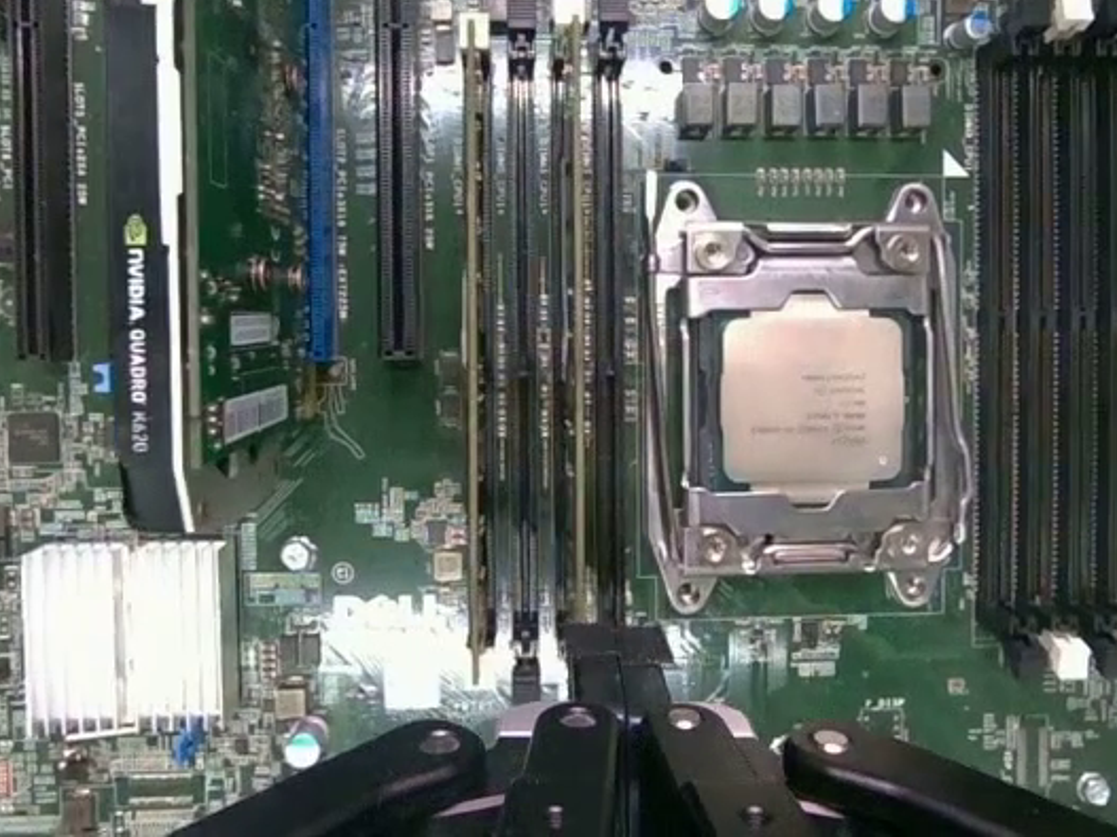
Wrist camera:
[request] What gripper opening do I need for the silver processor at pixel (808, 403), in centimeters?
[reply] I'd say 4.4 centimeters.
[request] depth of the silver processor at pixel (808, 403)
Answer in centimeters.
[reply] I'd estimate 19.6 centimeters.
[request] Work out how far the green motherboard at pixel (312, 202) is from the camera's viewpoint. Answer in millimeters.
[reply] I'd estimate 188 millimeters.
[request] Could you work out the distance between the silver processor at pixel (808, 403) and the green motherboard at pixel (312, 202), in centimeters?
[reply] approx 12.2 centimeters
